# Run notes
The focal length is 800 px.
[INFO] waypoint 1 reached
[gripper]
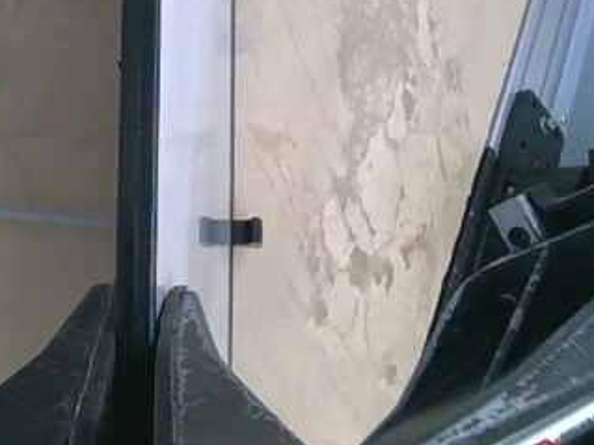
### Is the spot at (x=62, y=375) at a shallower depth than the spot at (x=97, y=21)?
Yep.

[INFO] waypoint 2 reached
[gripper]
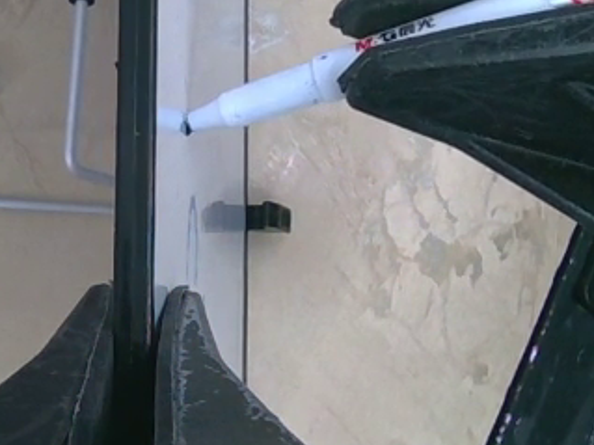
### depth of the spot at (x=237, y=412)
8.9 cm.

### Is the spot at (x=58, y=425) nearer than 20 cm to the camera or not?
Yep.

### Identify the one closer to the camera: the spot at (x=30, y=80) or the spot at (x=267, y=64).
The spot at (x=30, y=80).

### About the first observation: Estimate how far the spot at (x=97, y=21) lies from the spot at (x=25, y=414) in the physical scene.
32.4 cm.

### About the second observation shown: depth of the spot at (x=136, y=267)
11.4 cm.

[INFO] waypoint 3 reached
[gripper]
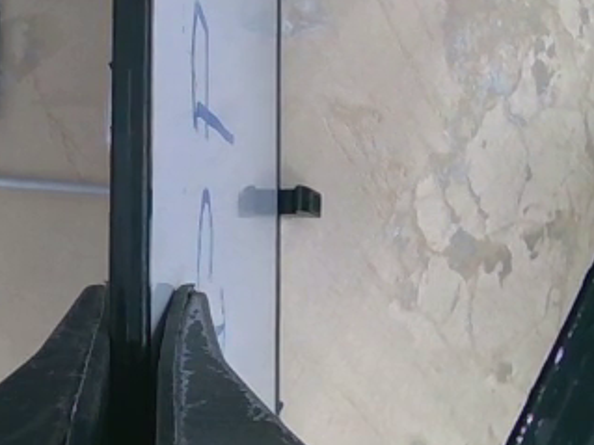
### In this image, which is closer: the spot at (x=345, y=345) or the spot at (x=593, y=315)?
The spot at (x=345, y=345).

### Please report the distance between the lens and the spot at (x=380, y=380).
46.1 cm.

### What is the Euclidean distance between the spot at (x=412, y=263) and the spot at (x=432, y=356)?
5.5 cm.

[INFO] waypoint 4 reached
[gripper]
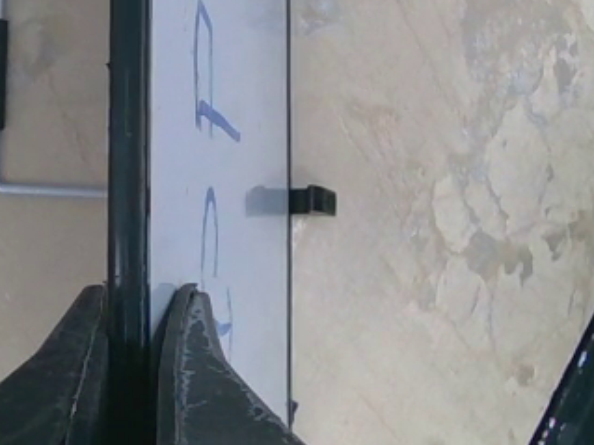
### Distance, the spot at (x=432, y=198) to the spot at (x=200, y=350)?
37.4 cm.

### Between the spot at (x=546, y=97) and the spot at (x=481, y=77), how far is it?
4.8 cm.

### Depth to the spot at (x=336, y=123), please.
44.6 cm.

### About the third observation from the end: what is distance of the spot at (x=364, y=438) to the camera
46.2 cm.

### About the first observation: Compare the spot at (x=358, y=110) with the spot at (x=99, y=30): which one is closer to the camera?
The spot at (x=99, y=30).

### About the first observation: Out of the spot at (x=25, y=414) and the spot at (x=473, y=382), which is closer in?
The spot at (x=25, y=414).

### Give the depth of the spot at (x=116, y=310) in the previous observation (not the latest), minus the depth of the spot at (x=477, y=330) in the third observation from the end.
-39.2 cm.

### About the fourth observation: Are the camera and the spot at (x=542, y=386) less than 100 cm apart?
Yep.

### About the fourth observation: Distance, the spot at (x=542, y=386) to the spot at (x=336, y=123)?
20.1 cm.

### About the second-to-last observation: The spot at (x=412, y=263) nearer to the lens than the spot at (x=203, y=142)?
Nope.

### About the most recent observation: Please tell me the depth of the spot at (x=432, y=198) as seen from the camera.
47.2 cm.

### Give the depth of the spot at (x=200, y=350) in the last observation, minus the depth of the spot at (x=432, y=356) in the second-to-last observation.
-36.8 cm.

